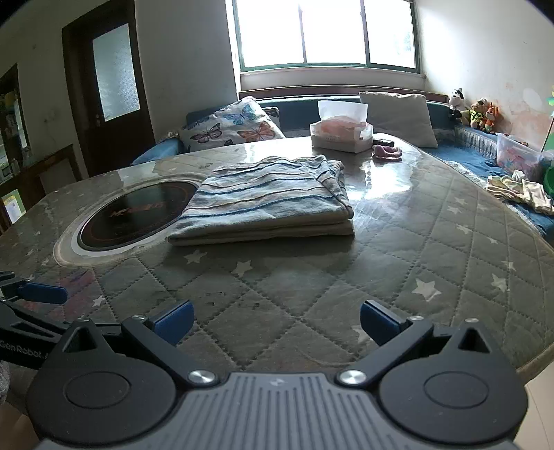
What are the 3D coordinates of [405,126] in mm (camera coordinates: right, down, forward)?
(986, -875, 1672)

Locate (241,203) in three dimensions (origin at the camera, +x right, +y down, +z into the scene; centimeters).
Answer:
(-4.2, -4.4, 30.6)

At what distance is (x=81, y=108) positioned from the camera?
177.0cm

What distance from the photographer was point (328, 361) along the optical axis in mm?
154

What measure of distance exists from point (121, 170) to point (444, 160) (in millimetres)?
1799

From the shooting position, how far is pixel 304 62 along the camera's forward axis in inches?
88.90

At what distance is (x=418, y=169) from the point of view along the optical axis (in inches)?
16.63

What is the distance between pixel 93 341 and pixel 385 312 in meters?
0.118

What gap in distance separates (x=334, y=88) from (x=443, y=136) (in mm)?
1097

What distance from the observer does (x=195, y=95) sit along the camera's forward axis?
180.0 cm

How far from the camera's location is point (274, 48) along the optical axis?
217.5 cm

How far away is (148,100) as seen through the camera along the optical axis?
1.774 m

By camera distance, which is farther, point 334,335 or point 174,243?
point 174,243

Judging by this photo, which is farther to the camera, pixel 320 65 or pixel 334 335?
pixel 320 65

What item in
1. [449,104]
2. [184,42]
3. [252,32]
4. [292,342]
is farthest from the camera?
[252,32]

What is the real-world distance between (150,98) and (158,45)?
0.487 metres

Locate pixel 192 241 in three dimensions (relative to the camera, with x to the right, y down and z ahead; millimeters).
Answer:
(-94, 2, 276)

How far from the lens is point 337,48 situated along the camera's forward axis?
7.106 ft

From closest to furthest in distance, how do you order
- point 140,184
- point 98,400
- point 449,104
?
point 98,400
point 140,184
point 449,104

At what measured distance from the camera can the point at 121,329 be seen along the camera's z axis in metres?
0.078

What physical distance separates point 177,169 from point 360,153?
16.37 inches

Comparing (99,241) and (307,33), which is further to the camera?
(307,33)

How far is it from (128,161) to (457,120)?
310.7 centimetres
